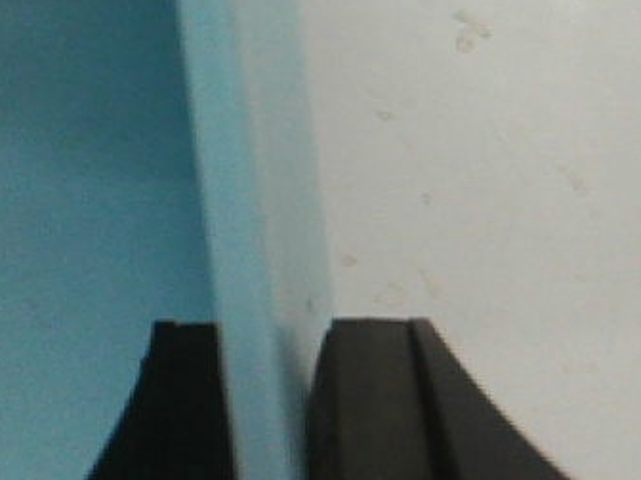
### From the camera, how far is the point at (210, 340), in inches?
4.3 in

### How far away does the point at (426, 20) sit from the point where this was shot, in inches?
11.6 in

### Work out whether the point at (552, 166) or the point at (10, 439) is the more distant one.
the point at (552, 166)

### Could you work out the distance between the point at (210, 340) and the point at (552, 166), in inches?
8.6 in

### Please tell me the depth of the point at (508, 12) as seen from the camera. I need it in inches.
11.9 in

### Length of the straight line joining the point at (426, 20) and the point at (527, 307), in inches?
3.8 in

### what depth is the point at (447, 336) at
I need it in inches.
11.9 in

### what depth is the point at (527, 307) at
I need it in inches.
12.0 in

